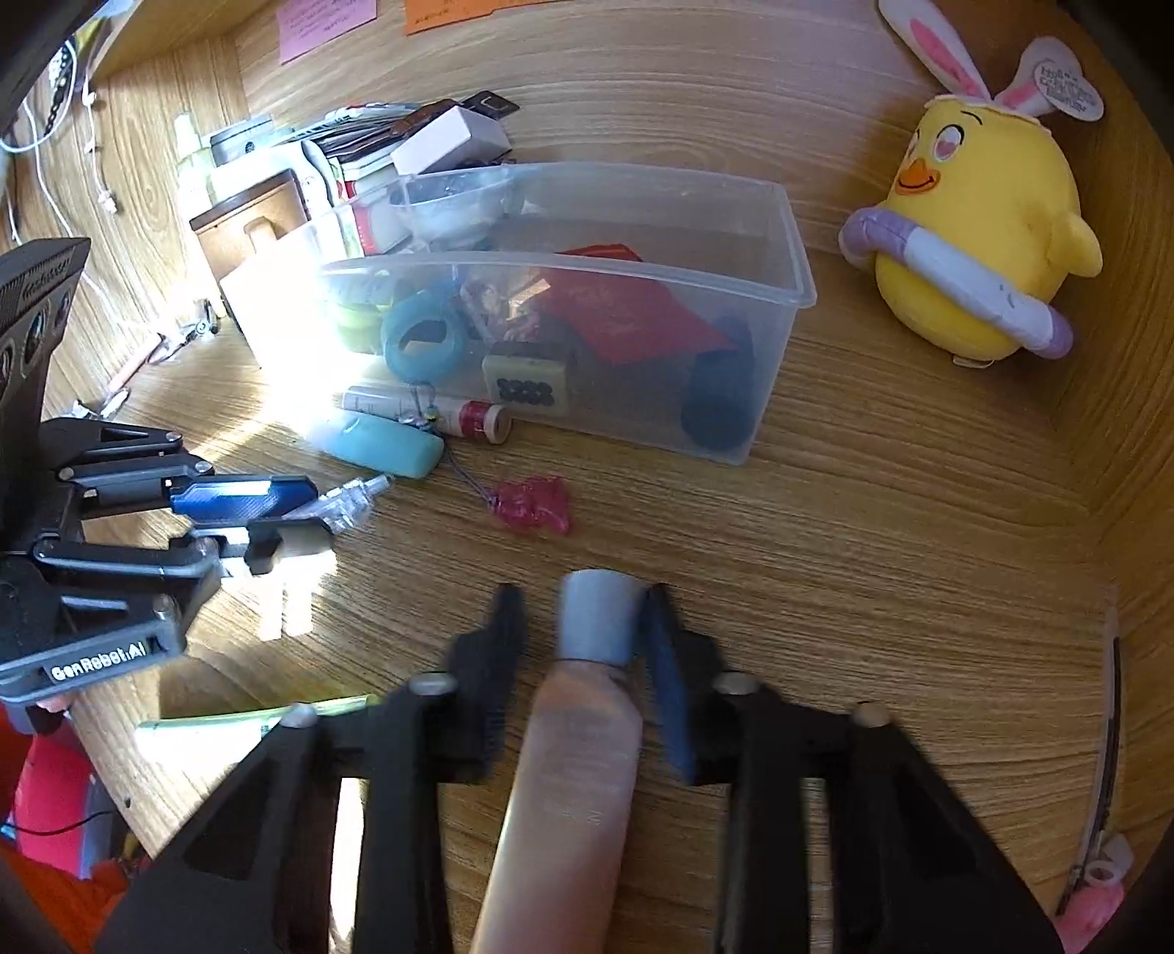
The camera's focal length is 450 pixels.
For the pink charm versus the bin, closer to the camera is the bin.
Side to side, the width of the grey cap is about 2 centimeters.
